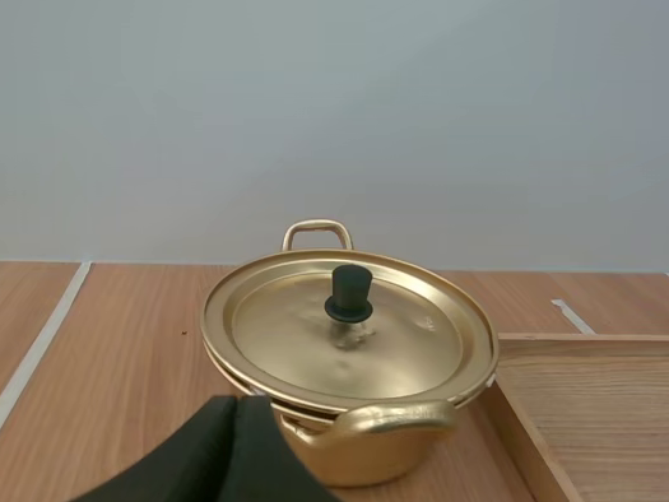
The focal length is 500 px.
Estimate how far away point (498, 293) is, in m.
0.476
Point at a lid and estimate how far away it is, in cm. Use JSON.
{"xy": [333, 330], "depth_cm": 27.3}
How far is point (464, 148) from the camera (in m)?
0.449
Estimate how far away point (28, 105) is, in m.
0.405
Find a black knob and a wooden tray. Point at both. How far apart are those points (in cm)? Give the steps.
Black knob: pixel (348, 305), depth ~ 28.0 cm
Wooden tray: pixel (588, 410), depth ~ 32.6 cm
Difference in the image plane ~ 17.9 cm
Depth difference = 32.6 - 28.0 = 4.6 cm
Total distance = sqrt(difference in the image plane**2 + depth difference**2) = sqrt(17.9**2 + 4.6**2) = 18.5 cm
